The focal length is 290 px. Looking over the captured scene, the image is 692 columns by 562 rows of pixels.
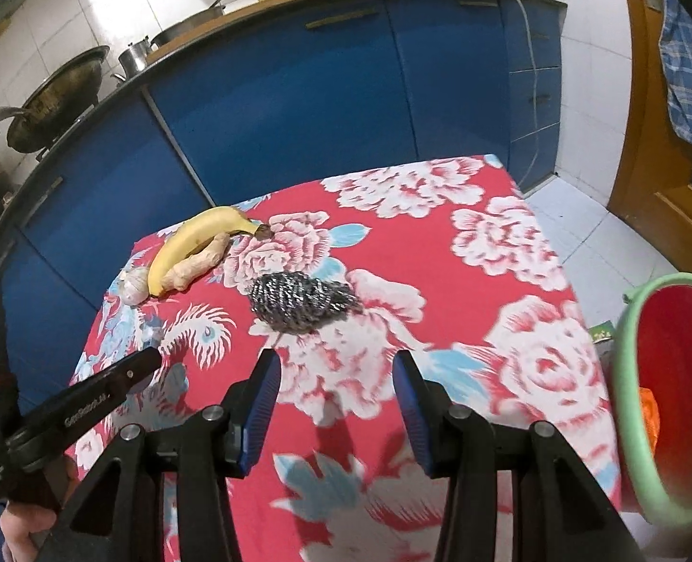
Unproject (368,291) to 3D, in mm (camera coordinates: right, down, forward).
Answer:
(17, 8, 221)

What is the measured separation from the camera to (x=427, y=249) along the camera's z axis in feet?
0.76

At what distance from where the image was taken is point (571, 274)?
28.76 inches

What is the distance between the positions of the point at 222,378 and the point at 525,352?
0.22 meters

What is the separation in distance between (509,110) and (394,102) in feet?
1.42

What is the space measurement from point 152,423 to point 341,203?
0.28 metres

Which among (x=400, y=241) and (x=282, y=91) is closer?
(x=400, y=241)

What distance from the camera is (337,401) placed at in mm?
173

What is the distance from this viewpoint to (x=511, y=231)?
218mm

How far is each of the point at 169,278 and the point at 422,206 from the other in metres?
0.27

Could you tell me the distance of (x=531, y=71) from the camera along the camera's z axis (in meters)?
0.60

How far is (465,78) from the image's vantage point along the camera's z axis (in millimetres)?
553

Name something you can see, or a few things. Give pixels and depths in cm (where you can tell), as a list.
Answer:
- checked cloth (689,71)
- steel wool scourer (300,302): 19.2 cm

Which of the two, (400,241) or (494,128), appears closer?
(400,241)

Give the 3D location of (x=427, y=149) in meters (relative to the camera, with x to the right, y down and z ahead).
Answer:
(0.203, -0.323, 0.652)

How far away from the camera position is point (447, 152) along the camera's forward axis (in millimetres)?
686

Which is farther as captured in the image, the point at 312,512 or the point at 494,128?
the point at 494,128

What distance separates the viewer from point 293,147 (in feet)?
1.69
